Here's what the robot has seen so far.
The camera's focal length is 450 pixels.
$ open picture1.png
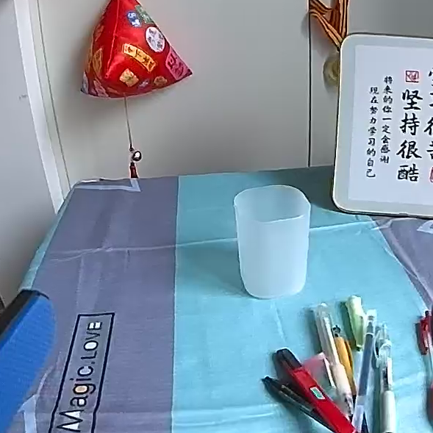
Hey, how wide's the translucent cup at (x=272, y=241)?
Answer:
6.8 centimetres.
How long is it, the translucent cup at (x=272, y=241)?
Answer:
11.4 centimetres.
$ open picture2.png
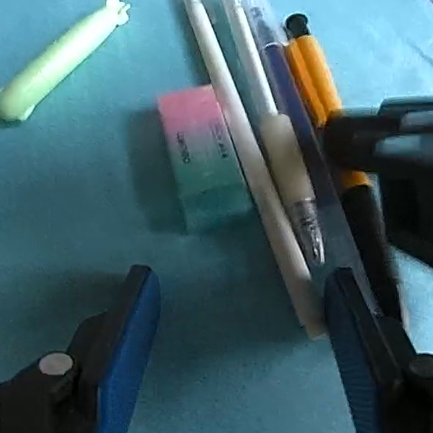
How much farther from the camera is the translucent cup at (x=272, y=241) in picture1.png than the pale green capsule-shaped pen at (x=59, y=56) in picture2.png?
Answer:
25.9 centimetres.
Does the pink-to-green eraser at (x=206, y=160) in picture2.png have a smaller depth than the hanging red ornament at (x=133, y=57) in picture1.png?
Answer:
Yes.
